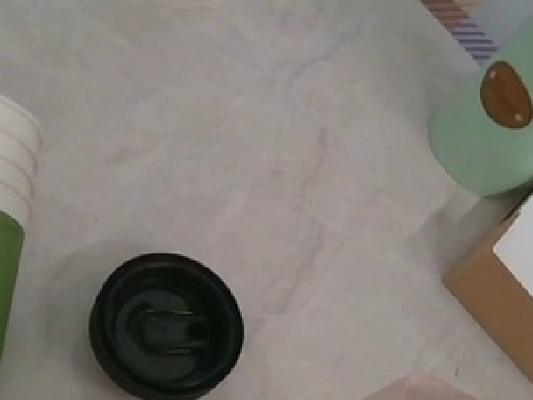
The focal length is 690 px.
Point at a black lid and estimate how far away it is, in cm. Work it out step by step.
Position in the image: (167, 323)
Endpoints: (113, 276), (218, 382)
Size in the image = sqrt((218 - 113)**2 + (382 - 276)**2) = 149 px
Physical size ~ 8.6 cm
Distance from the camera = focal length * physical size / size in the image = 690 * 8.6 / 149 = 39.8 cm
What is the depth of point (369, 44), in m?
0.651
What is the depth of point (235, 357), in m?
0.408
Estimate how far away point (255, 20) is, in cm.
60.1
